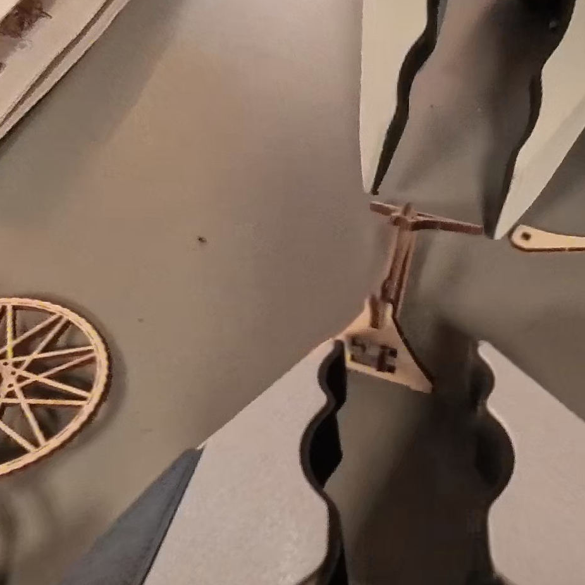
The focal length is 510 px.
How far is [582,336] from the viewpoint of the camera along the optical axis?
0.489ft

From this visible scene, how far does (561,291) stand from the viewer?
6.27 inches

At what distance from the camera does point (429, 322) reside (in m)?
0.17

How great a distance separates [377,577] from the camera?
4.97 inches

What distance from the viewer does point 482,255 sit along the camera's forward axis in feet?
0.57

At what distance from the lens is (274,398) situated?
109 mm

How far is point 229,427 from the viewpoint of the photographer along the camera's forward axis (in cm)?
10.2

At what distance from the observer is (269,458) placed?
3.59 inches

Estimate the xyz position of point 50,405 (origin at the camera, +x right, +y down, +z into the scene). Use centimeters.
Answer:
(-7.0, 3.7, 17.0)

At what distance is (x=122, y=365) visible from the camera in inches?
7.22

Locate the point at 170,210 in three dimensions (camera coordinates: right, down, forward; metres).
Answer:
(-0.042, -0.026, 0.216)

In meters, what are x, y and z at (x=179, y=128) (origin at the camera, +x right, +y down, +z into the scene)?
(-0.041, -0.060, 0.239)

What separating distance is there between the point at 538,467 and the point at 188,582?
0.06 m
